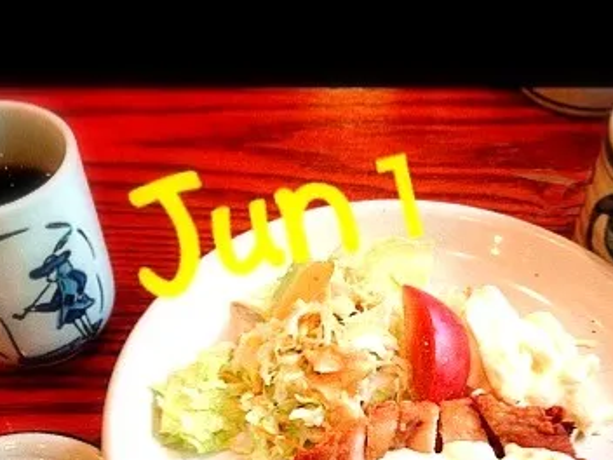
In this image, the depth of the tomato wedge at (x=434, y=347) is roughly 54 centimetres.
The physical width of the tomato wedge at (x=434, y=347) comes out to 3 centimetres.
